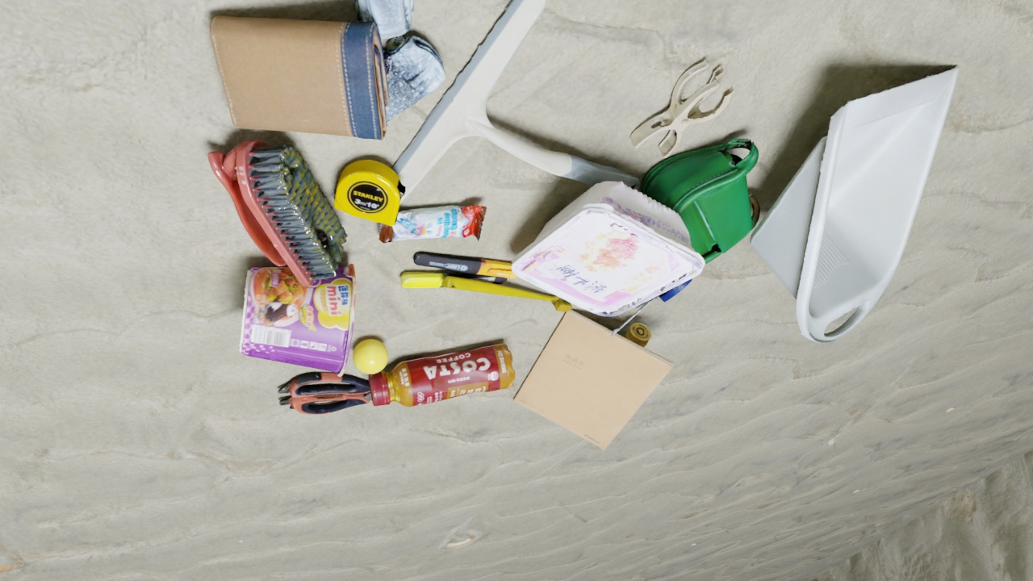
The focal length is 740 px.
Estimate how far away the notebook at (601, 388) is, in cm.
99.2
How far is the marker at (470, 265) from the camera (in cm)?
79.0
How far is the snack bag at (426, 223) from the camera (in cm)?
71.5
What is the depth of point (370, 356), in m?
0.830
